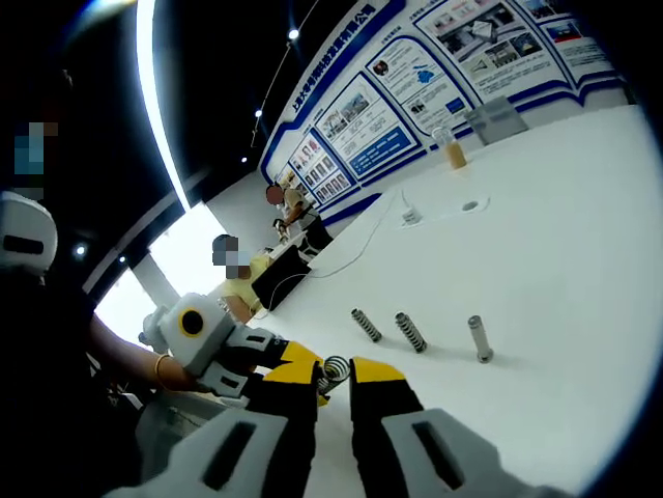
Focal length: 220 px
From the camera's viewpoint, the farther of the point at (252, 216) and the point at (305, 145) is the point at (252, 216).
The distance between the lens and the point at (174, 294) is 3.61 m.
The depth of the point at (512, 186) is 0.34 m.
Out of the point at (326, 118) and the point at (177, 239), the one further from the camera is the point at (177, 239).
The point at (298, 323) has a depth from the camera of 0.50 m.
